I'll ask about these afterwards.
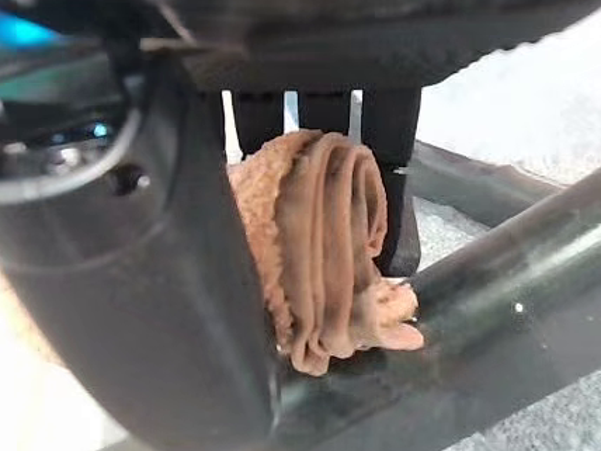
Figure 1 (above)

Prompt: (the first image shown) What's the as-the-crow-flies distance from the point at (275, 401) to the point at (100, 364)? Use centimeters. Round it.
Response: about 4cm

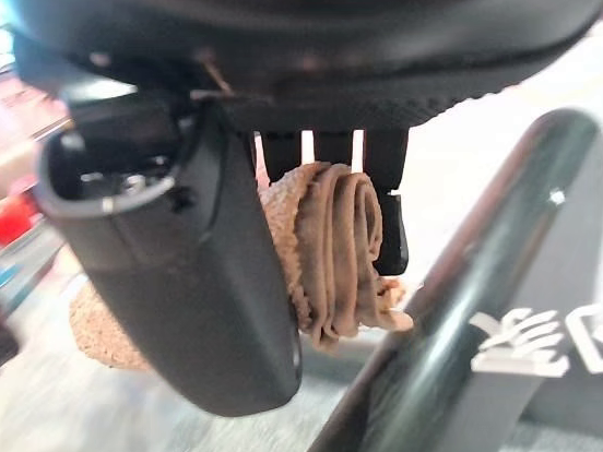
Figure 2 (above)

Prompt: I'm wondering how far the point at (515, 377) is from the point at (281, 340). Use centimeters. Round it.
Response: about 11cm

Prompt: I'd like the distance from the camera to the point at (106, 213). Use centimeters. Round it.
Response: about 5cm

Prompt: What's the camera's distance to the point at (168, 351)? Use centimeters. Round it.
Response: about 7cm

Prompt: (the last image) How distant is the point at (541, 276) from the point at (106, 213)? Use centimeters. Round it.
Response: about 17cm

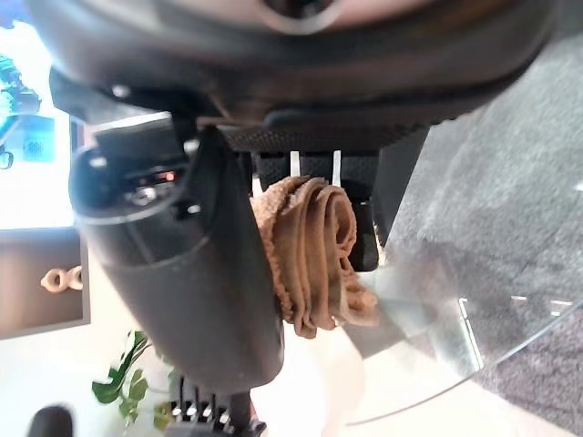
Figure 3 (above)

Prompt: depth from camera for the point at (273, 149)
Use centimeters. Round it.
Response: about 9cm

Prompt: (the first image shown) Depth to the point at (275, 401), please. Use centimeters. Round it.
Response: about 9cm

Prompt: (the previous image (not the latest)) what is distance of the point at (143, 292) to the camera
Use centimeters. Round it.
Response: about 6cm

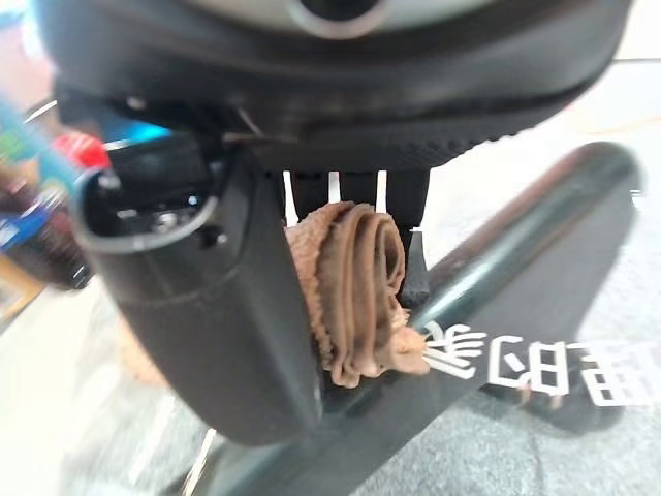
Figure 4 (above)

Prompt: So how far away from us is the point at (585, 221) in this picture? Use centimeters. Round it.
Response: about 18cm

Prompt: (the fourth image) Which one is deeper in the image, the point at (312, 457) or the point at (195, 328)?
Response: the point at (312, 457)

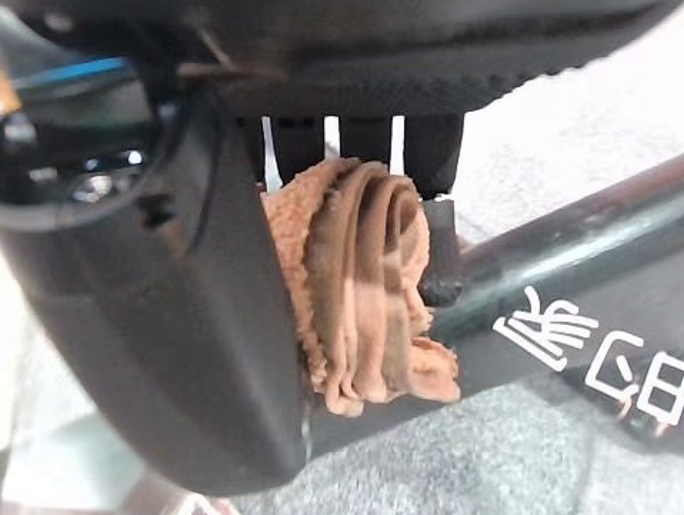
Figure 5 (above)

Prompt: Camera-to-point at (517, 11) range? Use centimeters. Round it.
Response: about 5cm

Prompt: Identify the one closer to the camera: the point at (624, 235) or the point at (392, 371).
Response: the point at (392, 371)

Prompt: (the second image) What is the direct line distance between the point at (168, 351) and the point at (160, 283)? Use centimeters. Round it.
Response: about 2cm

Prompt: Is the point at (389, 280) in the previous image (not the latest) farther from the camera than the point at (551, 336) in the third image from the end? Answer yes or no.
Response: no

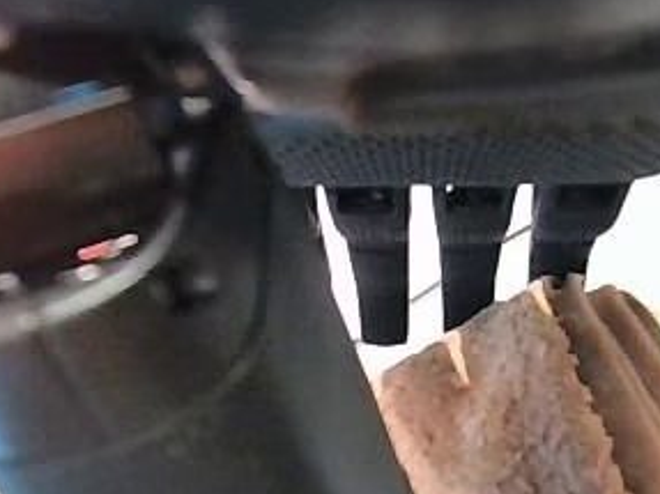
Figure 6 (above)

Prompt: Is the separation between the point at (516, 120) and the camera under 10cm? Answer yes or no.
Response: yes

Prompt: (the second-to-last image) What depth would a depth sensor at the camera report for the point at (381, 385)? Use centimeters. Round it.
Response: about 10cm

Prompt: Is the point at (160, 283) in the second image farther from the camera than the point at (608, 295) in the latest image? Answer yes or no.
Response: no

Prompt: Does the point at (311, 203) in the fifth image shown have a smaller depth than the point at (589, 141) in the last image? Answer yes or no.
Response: no

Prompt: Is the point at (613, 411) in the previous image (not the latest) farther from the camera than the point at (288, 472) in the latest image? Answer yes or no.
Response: yes

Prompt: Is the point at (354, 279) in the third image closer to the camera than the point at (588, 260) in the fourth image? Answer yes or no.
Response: yes

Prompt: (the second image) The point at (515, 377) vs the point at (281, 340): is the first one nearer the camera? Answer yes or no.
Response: no

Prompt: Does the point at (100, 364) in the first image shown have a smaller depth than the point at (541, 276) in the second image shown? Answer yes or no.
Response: yes

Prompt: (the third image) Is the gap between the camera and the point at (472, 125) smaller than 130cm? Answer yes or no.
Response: yes

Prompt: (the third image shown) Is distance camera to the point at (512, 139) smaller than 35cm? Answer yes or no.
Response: no

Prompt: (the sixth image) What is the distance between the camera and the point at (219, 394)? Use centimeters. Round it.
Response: about 6cm

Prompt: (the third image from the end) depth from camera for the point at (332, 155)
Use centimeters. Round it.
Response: about 7cm

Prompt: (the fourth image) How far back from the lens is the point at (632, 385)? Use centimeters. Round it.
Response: about 14cm

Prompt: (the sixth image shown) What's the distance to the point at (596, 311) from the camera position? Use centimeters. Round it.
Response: about 12cm

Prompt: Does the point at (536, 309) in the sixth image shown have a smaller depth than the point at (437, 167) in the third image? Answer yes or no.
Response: yes

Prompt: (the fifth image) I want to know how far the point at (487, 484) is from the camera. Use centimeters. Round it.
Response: about 16cm

